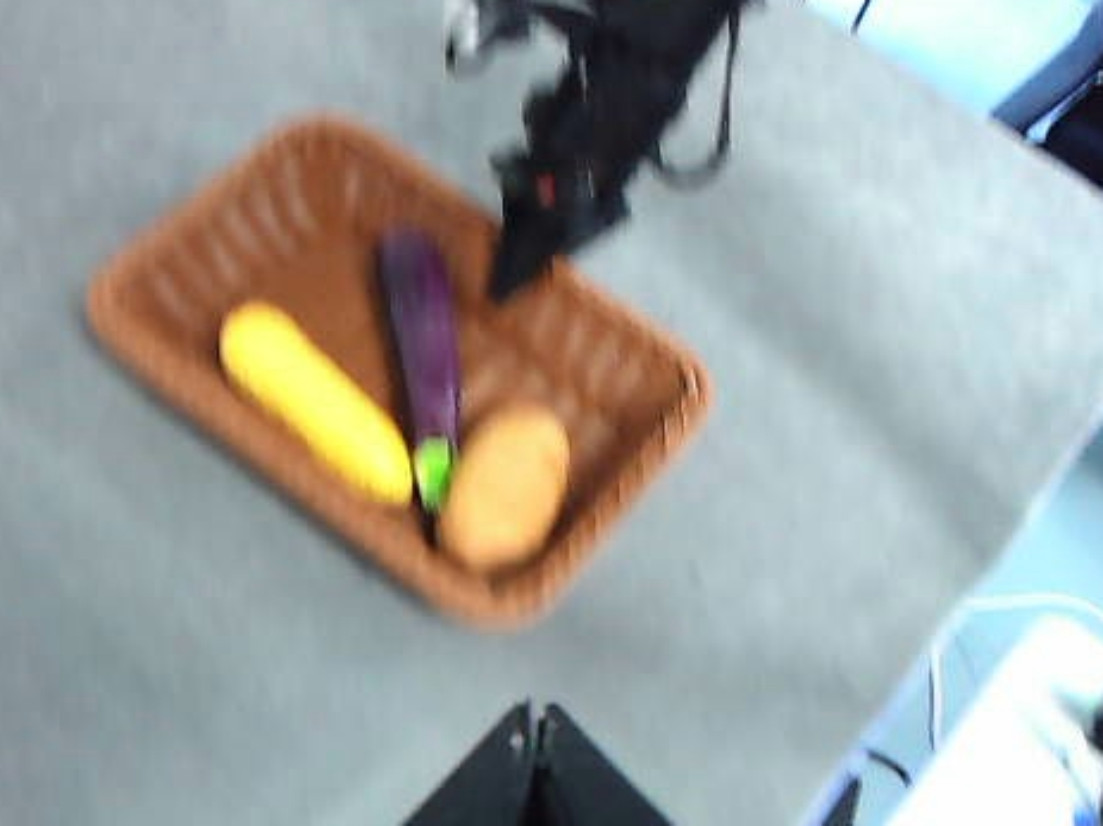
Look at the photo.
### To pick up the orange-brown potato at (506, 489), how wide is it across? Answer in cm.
Roughly 6.2 centimeters.

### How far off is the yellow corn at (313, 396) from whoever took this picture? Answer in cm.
Roughly 57.7 centimeters.

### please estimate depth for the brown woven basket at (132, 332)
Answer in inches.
Roughly 22.1 inches.

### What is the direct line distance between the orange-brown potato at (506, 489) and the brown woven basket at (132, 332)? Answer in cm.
Roughly 21.0 centimeters.

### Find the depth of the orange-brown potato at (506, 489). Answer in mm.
Roughly 558 millimeters.

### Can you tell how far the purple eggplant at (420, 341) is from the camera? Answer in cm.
Roughly 62.1 centimeters.

